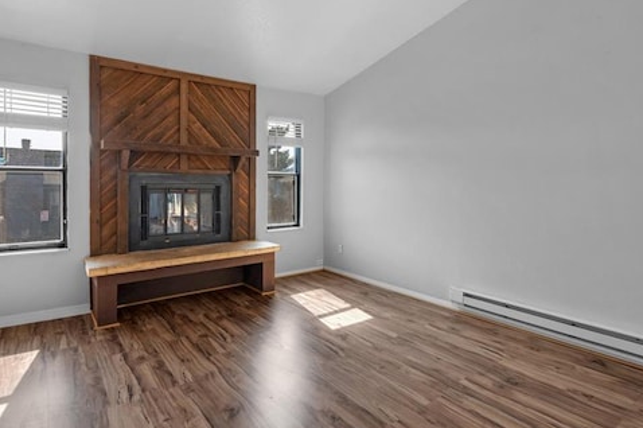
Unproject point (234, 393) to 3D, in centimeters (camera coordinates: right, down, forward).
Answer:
(-56, 112, 225)

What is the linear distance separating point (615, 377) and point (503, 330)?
0.82 metres

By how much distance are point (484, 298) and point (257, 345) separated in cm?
223

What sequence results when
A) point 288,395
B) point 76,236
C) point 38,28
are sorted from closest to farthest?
point 288,395 → point 38,28 → point 76,236

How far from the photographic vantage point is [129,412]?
1994 millimetres

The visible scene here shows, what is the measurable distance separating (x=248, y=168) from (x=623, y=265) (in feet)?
12.2

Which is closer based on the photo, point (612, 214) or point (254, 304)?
point (612, 214)

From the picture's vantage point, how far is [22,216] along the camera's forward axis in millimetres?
3038

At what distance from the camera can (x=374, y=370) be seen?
8.70 ft

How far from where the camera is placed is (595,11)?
2.93 m

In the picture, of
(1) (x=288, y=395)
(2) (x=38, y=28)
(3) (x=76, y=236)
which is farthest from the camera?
(3) (x=76, y=236)

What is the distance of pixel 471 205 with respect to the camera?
3778 millimetres

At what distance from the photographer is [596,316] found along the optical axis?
3.13 metres

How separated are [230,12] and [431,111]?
2370 millimetres

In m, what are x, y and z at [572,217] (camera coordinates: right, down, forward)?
(2.04, 0.01, 3.19)

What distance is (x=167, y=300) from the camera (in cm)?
385

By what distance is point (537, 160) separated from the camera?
10.9ft

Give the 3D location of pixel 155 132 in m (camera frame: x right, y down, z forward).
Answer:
(-1.87, -0.91, 3.67)

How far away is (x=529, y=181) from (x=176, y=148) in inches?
136

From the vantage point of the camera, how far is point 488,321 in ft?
12.1

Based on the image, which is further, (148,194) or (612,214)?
(148,194)

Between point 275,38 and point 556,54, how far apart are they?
2.56m

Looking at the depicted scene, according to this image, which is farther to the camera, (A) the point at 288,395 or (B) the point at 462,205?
(B) the point at 462,205
